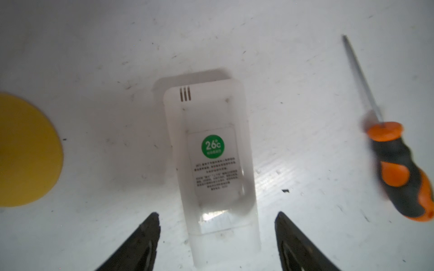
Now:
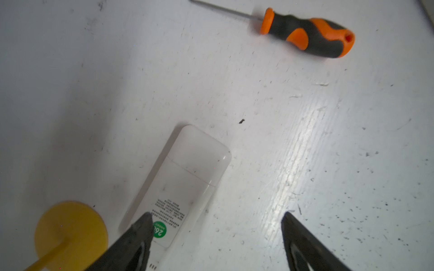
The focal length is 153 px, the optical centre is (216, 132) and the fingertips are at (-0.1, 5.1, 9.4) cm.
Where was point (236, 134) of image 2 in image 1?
[271, 197]
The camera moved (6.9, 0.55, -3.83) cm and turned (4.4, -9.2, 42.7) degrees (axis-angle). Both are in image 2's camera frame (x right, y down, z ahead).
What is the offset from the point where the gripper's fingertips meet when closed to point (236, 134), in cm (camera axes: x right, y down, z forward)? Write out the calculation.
In image 1: (271, 197)
Lens distortion: small
With the camera's turn undone = (271, 197) rotated by (-4.4, 9.2, -42.7) degrees = (339, 146)
Disparity in x = 339 - 236 = 103 px
Pixels from centre = 339 - 216 = 123 px
Depth = (focal length * move right - pixels from centre * move ahead) / disparity = (153 * 6.9 - 123 * (-3.83)) / 103 = (1055.7 - (-471.09)) / 103 = 1526.79 / 103 = 14.8 cm
Right of the camera = (x - centre x) * depth / focal length = (236 - 216) * 14.8 / 153 = 1.9 cm
Down from the camera = (y - centre y) * depth / focal length = (134 - 132) * 14.8 / 153 = 0.2 cm
From the fingertips = (right, down, depth) - fingertips = (1.9, 0.2, 14.8) - (-0.1, 5.1, 9.4) = (2.0, -4.9, 5.4) cm
If I closed now, would that point be between the fingertips? no
